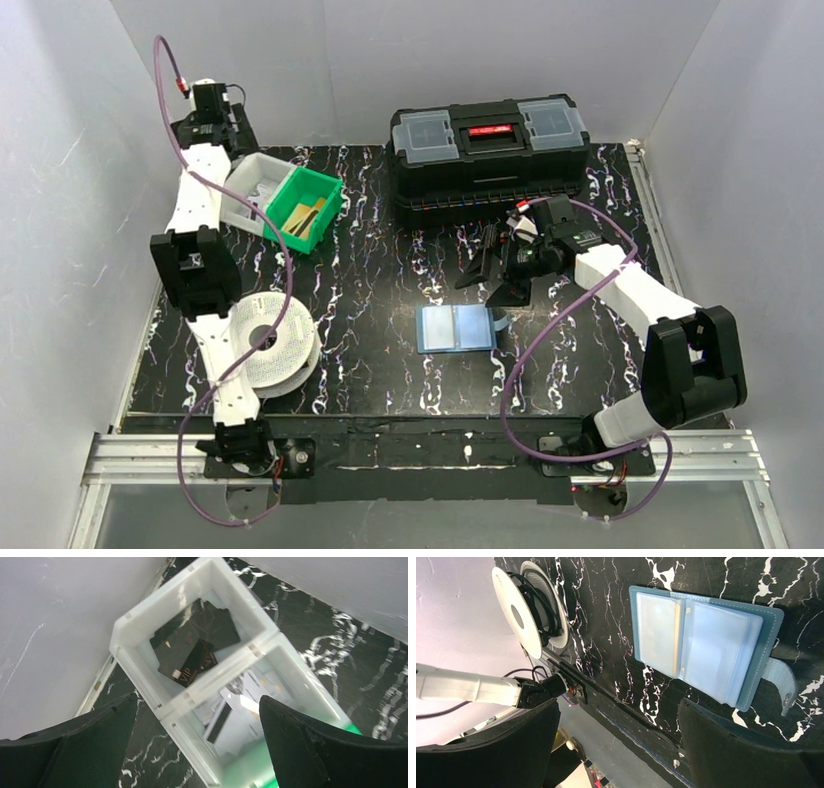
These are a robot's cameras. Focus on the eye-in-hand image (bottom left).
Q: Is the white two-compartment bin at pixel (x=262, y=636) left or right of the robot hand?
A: Right.
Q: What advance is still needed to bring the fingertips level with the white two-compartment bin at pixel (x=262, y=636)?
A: ~0.096 m.
